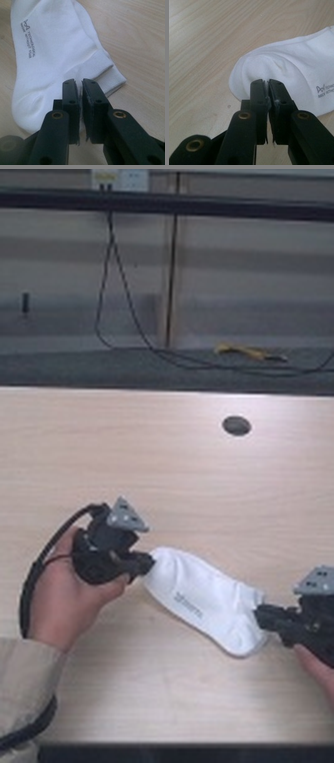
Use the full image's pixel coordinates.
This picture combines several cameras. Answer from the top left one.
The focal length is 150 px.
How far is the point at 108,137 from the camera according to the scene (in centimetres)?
7.5

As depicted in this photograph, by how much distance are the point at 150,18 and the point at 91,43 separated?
0.090 metres

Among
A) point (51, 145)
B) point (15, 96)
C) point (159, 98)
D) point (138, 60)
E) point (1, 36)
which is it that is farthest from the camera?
point (1, 36)

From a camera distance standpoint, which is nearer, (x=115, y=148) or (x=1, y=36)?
(x=115, y=148)

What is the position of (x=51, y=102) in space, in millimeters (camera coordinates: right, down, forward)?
(-21, 14, 100)

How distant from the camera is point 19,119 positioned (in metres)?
0.098

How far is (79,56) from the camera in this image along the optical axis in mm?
133

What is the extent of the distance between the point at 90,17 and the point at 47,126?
164 mm

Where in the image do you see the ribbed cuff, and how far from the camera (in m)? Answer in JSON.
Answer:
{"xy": [102, 68], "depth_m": 0.119}

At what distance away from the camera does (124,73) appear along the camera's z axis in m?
0.146

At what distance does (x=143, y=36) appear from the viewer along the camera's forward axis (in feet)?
0.554

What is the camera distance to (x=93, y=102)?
0.248ft

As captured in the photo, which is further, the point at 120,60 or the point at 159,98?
the point at 120,60

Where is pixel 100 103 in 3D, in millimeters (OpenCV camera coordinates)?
(9, 10, 75)

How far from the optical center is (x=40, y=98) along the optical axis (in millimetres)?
106

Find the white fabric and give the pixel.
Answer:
(80, 84)

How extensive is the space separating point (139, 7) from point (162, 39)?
5.8 cm

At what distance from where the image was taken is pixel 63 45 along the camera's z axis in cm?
14.5

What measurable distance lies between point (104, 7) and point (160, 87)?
0.413ft
